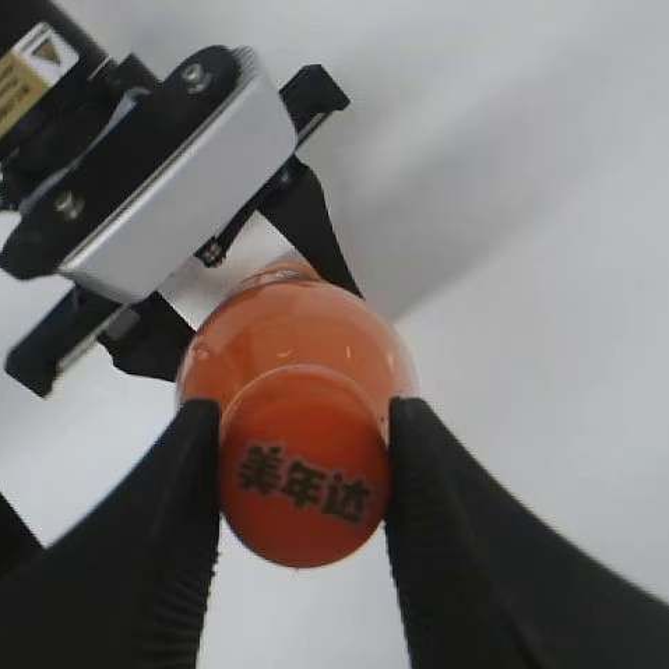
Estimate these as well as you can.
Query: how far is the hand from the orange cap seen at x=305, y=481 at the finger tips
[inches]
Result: 0.4 inches
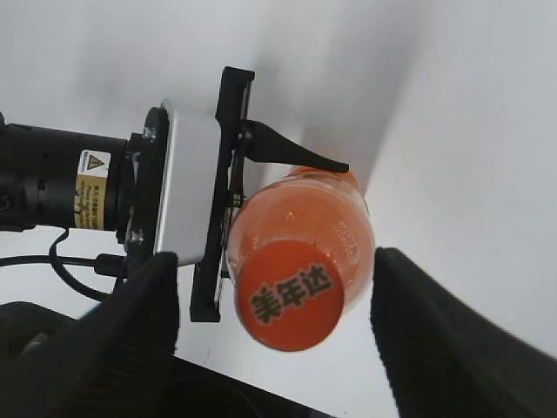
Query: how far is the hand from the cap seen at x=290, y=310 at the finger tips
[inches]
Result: 0.4 inches
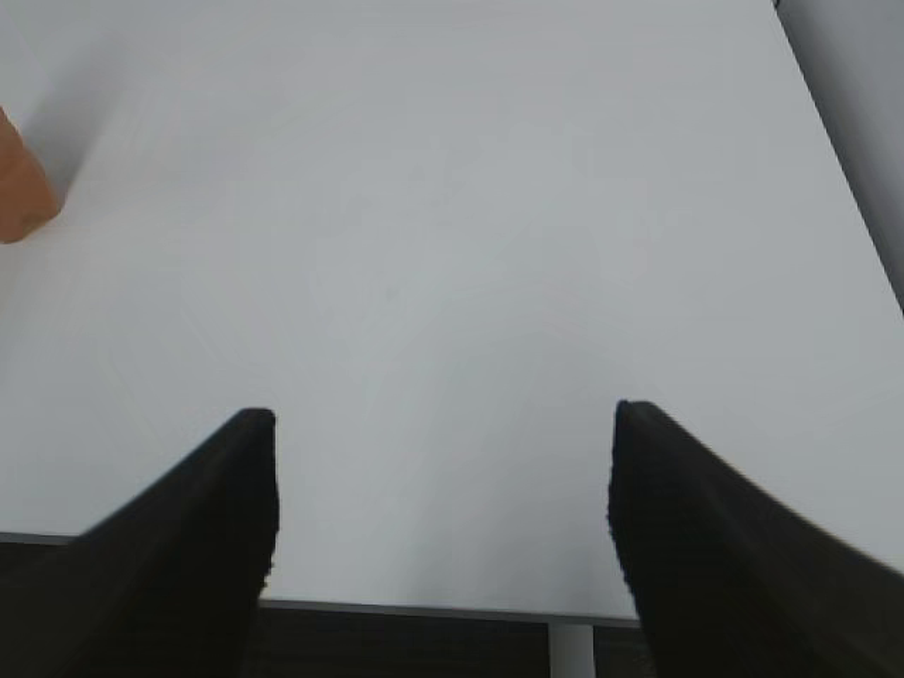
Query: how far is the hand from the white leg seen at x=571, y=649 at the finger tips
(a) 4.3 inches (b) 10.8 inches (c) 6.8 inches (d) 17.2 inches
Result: b
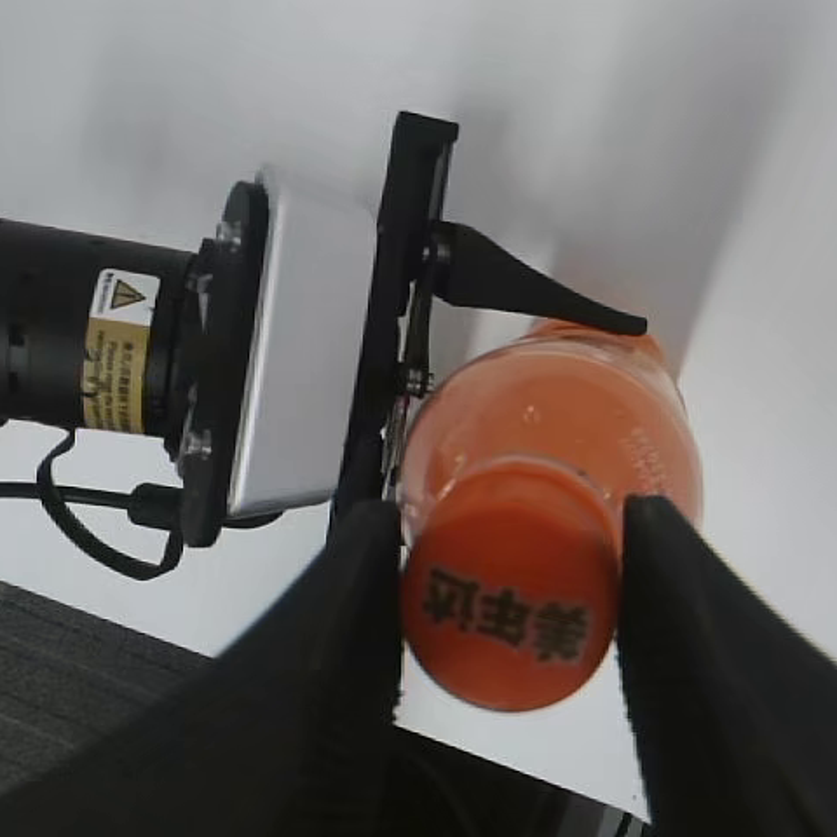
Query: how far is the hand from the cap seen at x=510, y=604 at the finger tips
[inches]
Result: 0.4 inches
